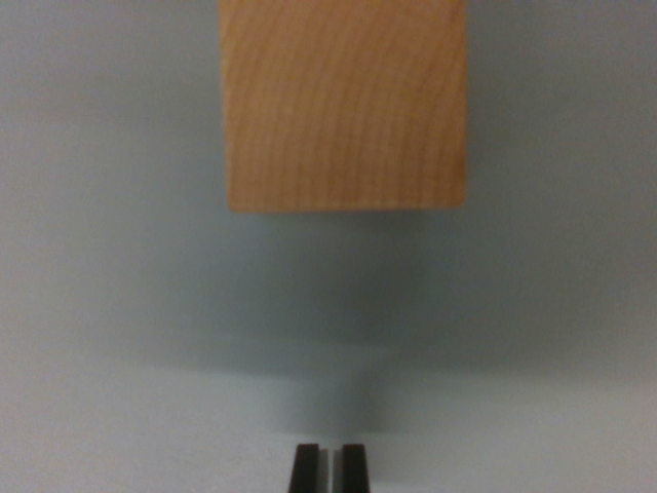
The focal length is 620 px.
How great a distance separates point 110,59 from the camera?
0.153 metres

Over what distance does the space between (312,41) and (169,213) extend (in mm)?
64

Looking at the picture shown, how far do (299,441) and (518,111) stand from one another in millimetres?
99

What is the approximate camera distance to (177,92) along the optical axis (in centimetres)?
15.4

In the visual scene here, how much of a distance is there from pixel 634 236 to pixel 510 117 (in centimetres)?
4.2

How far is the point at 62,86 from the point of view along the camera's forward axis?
0.505 feet

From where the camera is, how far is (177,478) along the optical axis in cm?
16.2

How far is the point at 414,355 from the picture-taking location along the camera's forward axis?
0.158m

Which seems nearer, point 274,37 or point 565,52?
point 274,37

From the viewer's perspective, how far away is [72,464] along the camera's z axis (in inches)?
6.36

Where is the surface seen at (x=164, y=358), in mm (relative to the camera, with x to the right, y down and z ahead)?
(-43, 27, 159)

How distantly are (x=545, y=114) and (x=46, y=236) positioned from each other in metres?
0.126

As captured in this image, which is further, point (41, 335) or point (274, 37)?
point (41, 335)

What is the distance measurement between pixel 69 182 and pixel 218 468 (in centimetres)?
8.1

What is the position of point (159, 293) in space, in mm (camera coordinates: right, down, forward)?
(-43, 10, 158)

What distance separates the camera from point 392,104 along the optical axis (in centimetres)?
11.3

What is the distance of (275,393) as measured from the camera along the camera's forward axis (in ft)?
0.524

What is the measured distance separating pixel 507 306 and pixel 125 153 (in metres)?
0.102

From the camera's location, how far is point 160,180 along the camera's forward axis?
0.156m

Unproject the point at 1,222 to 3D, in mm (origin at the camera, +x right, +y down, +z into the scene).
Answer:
(-82, -8, 157)
